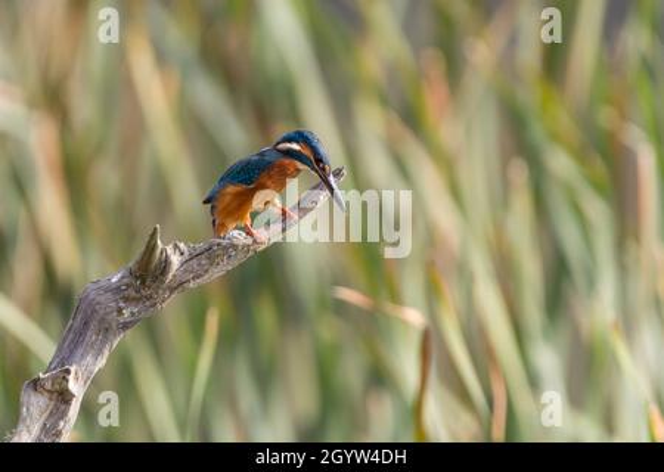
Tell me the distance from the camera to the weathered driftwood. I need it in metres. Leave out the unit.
1.43
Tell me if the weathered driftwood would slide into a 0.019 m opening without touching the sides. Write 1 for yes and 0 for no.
0
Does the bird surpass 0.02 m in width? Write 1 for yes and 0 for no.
1
